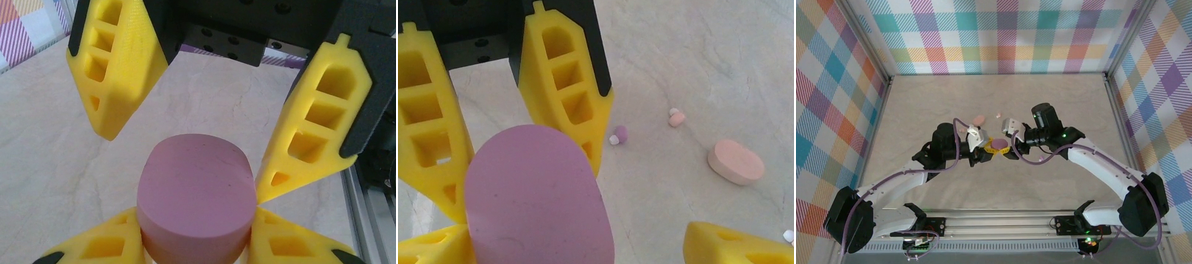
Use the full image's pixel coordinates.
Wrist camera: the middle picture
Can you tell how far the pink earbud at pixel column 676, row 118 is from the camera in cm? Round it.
37 cm
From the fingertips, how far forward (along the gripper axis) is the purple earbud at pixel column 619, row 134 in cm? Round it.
25 cm
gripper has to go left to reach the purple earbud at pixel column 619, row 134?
No
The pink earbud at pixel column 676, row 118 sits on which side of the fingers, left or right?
Right
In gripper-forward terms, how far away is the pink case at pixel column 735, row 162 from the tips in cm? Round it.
21 cm
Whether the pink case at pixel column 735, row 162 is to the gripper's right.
Yes
